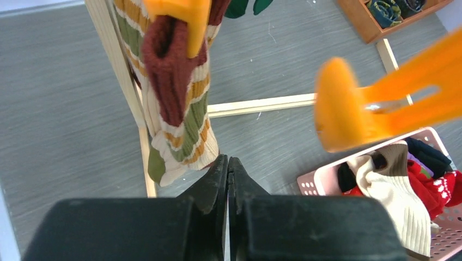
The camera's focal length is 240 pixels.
The pink basket @ (318, 184) closer than 50 cm to the fingertips?
(a) No
(b) Yes

b

